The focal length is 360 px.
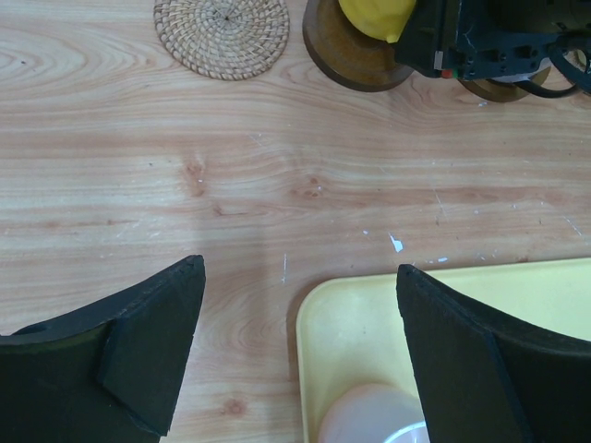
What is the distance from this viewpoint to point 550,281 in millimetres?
311

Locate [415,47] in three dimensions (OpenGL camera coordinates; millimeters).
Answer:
(77, 120, -241)

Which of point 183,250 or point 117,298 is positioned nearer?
point 117,298

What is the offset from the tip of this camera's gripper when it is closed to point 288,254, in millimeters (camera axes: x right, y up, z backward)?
(-9, -4, -127)

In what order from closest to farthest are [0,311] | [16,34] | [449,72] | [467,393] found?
[467,393]
[449,72]
[0,311]
[16,34]

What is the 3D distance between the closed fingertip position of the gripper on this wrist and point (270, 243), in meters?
0.13

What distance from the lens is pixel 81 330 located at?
0.07 meters

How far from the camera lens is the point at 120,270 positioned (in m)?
0.25

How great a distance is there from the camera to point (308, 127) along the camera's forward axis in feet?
0.97

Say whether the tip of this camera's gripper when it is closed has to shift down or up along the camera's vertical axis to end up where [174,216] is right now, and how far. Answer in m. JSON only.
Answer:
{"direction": "up", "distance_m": 0.025}

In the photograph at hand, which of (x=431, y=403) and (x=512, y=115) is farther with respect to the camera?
(x=512, y=115)

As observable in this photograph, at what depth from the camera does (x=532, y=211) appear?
32.2 cm

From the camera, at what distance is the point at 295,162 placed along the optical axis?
0.29 m

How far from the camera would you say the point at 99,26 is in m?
0.28

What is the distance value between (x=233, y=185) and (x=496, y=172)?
0.761ft

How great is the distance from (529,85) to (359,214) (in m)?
0.18

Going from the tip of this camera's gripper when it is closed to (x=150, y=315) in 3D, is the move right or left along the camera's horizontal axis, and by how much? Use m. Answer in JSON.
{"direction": "left", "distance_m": 0.040}

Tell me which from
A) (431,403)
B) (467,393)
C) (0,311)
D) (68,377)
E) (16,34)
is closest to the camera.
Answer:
(68,377)

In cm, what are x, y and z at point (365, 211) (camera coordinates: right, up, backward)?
(5.2, 1.1, -29.3)

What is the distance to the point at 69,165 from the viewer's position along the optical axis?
0.26m

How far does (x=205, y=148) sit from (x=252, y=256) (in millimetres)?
91

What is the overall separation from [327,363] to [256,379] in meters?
0.05

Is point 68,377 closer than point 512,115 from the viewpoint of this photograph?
Yes

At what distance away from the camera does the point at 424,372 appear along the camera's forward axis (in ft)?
0.37

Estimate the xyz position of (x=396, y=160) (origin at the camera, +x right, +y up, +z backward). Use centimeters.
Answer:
(8.1, 5.5, -30.5)

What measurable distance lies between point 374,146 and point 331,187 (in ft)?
0.18

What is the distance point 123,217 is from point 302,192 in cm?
13.3
